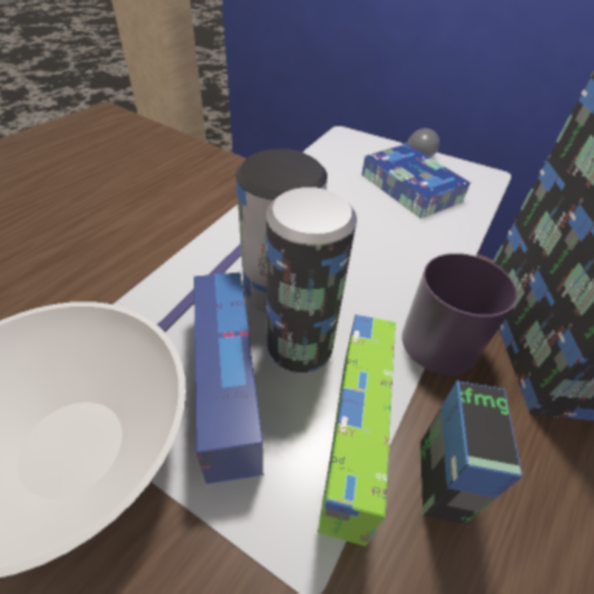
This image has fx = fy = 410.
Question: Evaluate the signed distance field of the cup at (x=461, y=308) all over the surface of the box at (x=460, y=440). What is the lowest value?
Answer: 5.9 centimetres

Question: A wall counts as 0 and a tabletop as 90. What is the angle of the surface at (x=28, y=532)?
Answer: 44°

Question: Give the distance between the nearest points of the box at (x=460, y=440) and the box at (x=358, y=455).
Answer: 3.1 centimetres

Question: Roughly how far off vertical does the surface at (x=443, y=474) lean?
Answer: 0°

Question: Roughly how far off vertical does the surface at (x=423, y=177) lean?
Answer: 90°

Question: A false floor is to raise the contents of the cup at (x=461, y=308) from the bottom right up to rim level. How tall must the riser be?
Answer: 6.8 centimetres

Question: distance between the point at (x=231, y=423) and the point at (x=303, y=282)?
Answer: 9.1 centimetres

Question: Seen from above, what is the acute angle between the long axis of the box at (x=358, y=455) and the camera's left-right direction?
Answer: 78°

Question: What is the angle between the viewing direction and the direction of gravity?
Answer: 44°

